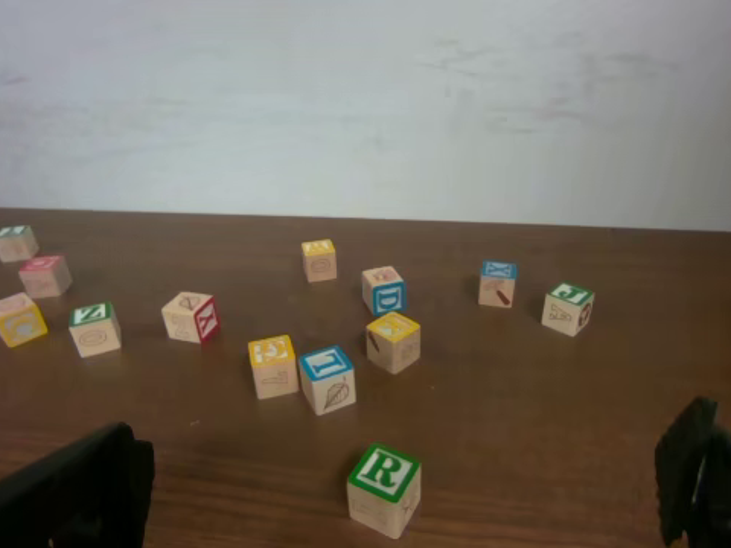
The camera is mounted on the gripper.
From the point at (3, 142), how far is the point at (213, 370)?
Options: 21 inches | 10 inches
21 inches
Can you measure the point at (326, 471) to the point at (166, 259)?
Options: 97 inches | 27 inches | 14 inches | 51 inches
14 inches
How far back from the lens is the point at (326, 471)?
Options: 12 inches | 5 inches
12 inches
